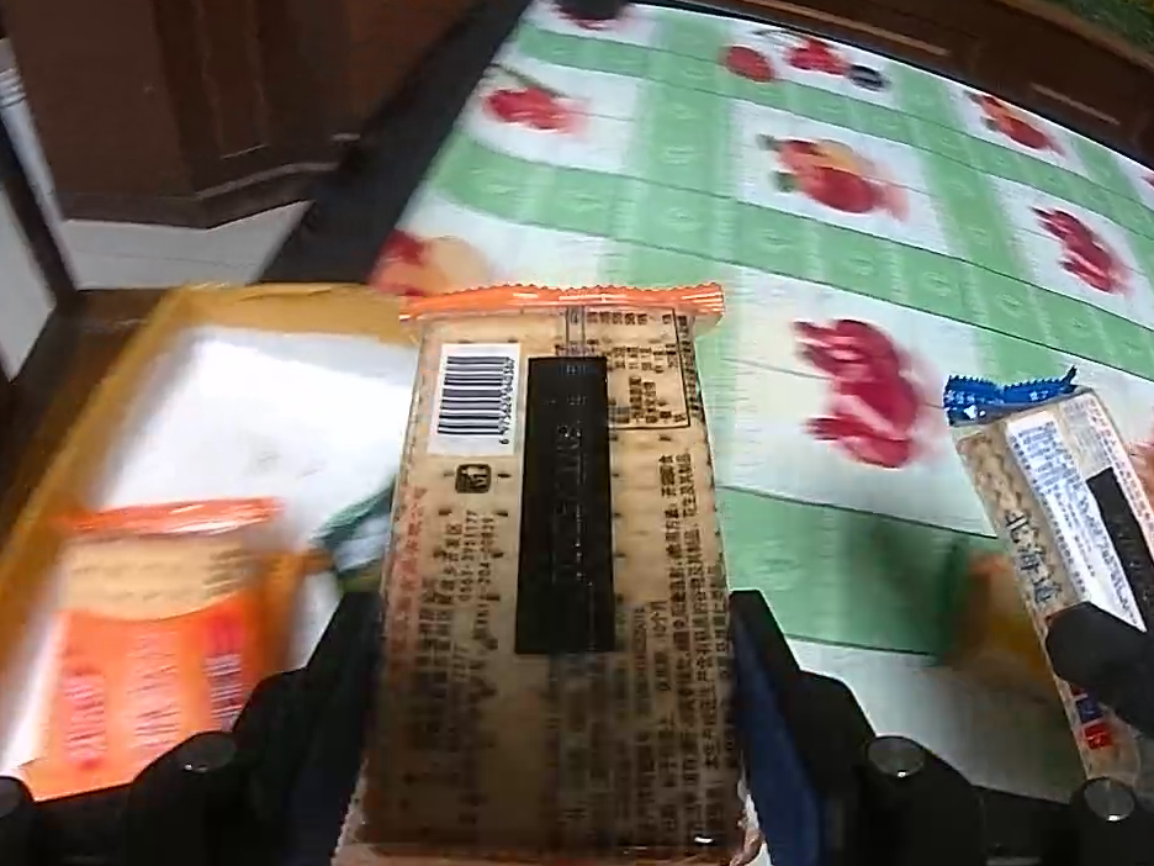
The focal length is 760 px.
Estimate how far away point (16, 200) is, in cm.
53.5
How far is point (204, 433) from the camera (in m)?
0.252
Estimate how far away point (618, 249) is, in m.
0.362
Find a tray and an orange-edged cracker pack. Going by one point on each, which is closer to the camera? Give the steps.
Tray: at (112, 395), depth ≈ 22.2 cm
Orange-edged cracker pack: at (557, 579), depth ≈ 11.3 cm
Compare the depths: 11.3 < 22.2
Answer: orange-edged cracker pack
